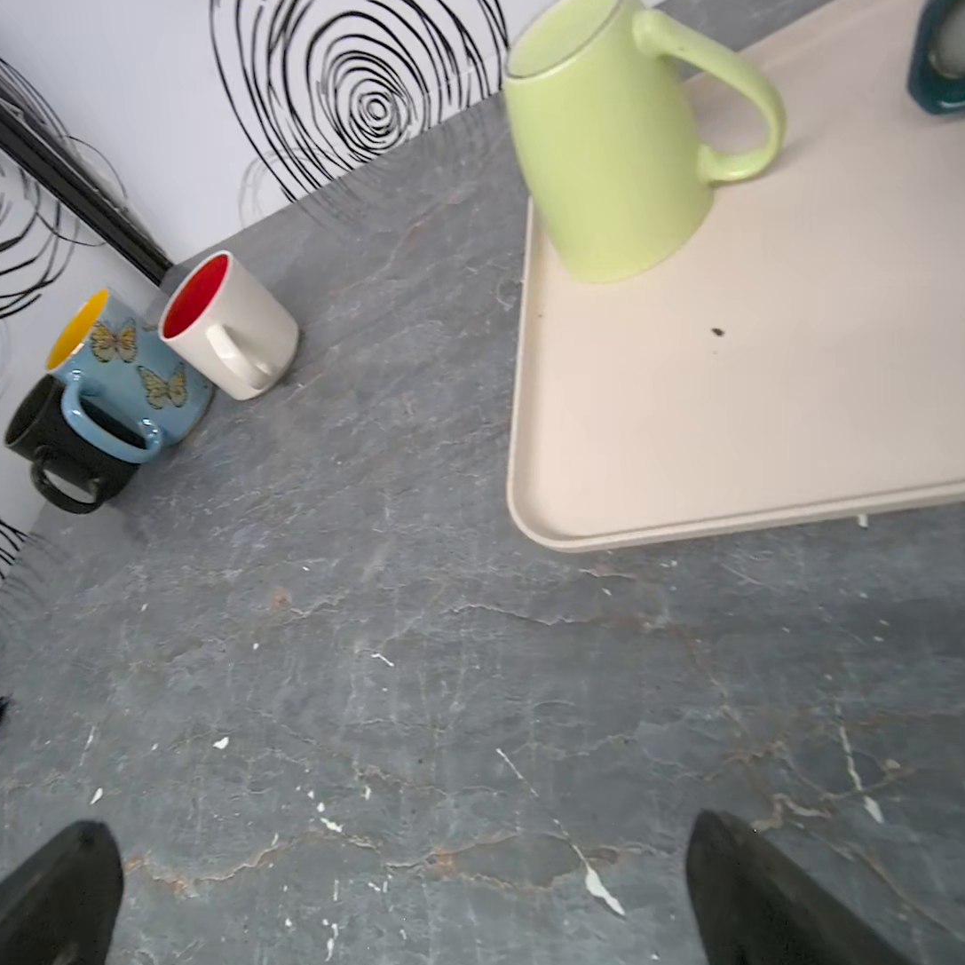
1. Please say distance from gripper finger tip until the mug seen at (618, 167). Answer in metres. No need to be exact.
0.28 metres
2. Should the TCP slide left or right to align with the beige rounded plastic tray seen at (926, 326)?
Right
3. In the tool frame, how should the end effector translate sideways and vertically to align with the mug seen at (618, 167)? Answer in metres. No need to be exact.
Right: 0.10 metres and up: 0.10 metres
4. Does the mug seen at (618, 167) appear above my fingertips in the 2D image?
Yes
